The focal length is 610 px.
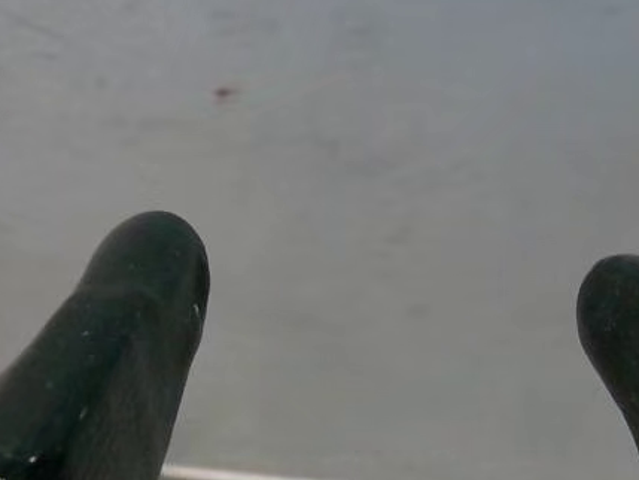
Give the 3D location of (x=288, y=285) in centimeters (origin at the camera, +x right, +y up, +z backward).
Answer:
(-2.9, -4.4, -58.2)

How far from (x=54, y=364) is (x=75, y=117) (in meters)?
0.47

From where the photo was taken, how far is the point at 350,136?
1.541ft

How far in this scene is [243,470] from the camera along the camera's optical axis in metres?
0.83

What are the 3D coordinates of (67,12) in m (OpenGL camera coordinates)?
(-0.178, 0.162, -0.438)

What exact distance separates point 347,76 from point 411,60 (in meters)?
0.05

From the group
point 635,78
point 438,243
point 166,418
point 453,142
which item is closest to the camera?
point 166,418

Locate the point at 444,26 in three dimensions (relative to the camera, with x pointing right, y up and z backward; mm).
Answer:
(86, 146, -404)

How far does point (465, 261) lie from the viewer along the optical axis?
0.54 m

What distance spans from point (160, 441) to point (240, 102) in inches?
16.02

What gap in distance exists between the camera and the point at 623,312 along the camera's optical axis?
3.50 inches

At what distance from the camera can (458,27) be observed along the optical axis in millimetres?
404

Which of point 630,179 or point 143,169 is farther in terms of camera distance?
point 143,169

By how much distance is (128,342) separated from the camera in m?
0.07

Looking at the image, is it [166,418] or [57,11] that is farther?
[57,11]

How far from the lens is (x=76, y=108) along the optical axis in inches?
19.23

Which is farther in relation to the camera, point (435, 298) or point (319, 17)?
point (435, 298)

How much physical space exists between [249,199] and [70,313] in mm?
454

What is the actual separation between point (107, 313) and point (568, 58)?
0.41 m

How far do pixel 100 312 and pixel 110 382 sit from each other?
0.034 ft

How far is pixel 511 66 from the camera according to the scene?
16.33 inches

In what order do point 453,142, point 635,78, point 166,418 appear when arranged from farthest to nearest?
point 453,142 > point 635,78 > point 166,418

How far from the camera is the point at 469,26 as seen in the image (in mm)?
402
